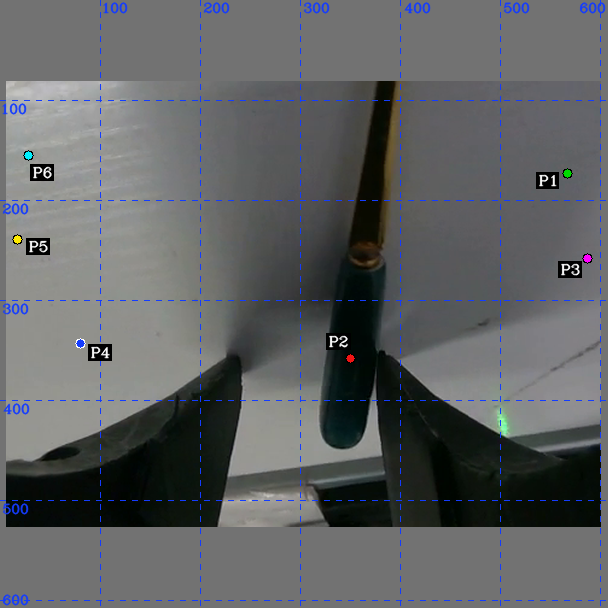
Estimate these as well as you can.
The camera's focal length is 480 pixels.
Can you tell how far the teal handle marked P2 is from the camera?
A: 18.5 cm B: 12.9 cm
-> B
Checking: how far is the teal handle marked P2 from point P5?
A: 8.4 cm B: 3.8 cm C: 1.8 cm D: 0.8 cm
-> A
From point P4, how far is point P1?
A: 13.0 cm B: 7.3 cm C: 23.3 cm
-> A
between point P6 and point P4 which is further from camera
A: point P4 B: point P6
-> A
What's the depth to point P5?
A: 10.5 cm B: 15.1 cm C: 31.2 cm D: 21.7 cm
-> A
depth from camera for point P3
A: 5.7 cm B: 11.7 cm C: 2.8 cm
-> B
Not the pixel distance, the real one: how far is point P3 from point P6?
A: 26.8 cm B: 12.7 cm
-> B
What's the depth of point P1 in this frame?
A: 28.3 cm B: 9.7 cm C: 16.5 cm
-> B
